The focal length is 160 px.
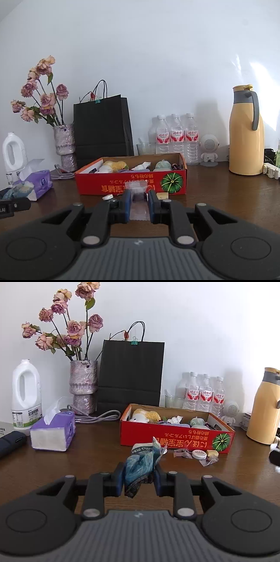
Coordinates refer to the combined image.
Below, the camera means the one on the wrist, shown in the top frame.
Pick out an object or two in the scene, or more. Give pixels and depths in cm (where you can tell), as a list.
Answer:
- box [117,187]: 42.9 cm
- small clear plastic packet [138,187]
- white cap [107,197]

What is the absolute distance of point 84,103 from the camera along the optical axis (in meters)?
0.692

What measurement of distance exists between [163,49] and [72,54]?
1.688ft

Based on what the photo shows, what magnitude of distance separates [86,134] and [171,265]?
70.4 centimetres

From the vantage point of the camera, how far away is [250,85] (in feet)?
1.387

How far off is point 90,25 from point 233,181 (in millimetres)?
1045

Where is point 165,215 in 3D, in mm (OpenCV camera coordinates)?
(16, 44, 88)

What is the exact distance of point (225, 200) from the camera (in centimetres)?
33.3

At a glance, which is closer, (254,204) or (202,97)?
(254,204)

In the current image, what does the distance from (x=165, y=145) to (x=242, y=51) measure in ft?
2.076

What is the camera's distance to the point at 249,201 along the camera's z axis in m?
0.300

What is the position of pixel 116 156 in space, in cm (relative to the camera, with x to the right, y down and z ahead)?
(-10.1, 6.8, 66.7)

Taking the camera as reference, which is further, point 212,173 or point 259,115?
point 212,173

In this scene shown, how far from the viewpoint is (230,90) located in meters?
0.640

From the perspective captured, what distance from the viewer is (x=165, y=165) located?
1.798 ft

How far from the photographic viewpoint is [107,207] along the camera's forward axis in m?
0.084

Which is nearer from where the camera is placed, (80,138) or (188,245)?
(188,245)

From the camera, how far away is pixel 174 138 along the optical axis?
668 mm
